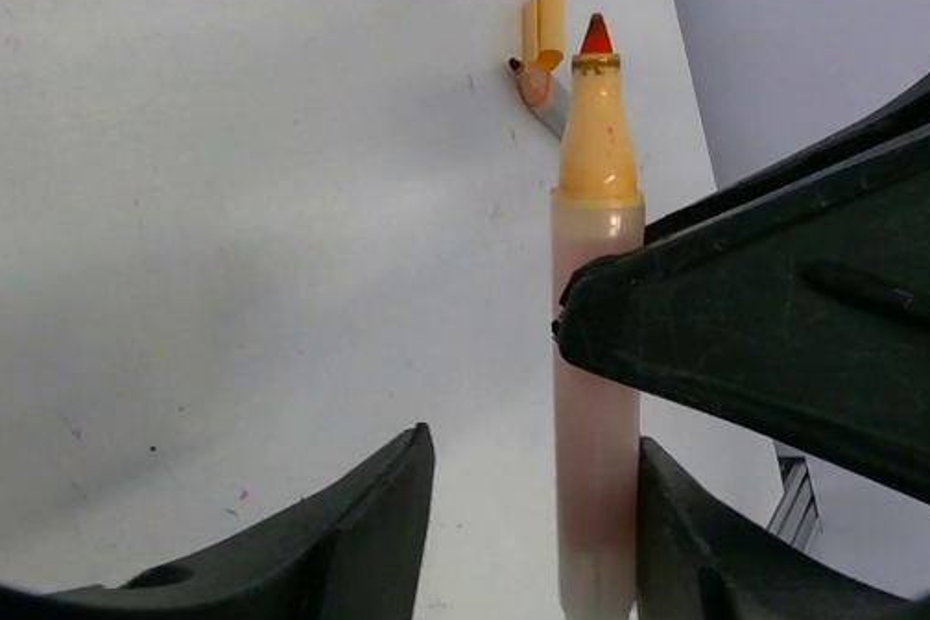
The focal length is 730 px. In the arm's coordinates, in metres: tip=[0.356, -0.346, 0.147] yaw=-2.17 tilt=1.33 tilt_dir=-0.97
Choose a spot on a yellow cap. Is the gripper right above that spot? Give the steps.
Yellow cap: pixel (545, 24)
Where the gripper would land: (527, 448)
Error right in the picture: about 0.141 m
Error up in the picture: about 0.247 m
Picture right, in the arm's axes = (cos(yaw), sin(yaw)) = (cos(-2.17), sin(-2.17)) = (-0.564, -0.826)
Picture up, in the arm's axes = (-sin(yaw), cos(yaw)) = (0.826, -0.564)
Move = error right * picture right + error up * picture up = 0.141 * (-0.564, -0.826) + 0.247 * (0.826, -0.564) = (0.124, -0.256) m
Goal = tip + move = (0.356, -0.346) + (0.124, -0.256) = (0.480, -0.602) m
Distance to move = sqrt(0.124^2 + (-0.256)^2) = 0.284 m
Lined up (within 0.02 m)? 0.284 >= 0.02, so no
